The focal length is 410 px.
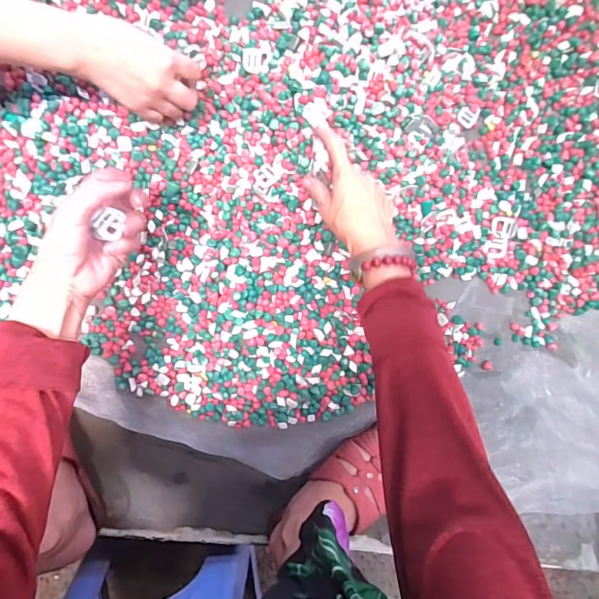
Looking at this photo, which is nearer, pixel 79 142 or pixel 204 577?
pixel 79 142

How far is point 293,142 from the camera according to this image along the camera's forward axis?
45.6cm

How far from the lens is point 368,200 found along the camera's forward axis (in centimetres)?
40.5

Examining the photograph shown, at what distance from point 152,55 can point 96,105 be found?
9.9cm

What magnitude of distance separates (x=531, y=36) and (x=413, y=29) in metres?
0.191

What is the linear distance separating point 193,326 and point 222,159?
8.06 inches

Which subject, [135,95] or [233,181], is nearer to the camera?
[135,95]

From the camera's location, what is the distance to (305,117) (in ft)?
1.477

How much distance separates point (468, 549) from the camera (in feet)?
0.786

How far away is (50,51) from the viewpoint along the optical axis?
0.372 meters

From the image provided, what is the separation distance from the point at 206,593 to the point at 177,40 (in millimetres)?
663

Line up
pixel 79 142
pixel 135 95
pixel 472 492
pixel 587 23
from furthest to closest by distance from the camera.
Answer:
pixel 587 23 > pixel 79 142 > pixel 135 95 > pixel 472 492

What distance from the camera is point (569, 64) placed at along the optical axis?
0.522 metres

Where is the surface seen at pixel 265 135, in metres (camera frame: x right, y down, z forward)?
(-0.040, -0.189, 0.473)

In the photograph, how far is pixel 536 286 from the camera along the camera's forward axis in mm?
532

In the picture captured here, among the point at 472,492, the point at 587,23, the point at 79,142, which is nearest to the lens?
the point at 472,492

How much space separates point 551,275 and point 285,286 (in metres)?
0.344

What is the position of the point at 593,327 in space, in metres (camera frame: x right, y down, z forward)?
(0.386, 0.037, 0.537)

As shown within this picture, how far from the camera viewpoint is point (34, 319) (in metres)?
0.336

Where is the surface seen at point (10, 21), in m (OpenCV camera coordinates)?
(-0.245, -0.236, 0.348)

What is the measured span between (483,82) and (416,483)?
499mm

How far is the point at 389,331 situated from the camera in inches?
13.08

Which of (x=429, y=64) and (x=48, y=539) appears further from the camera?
(x=429, y=64)
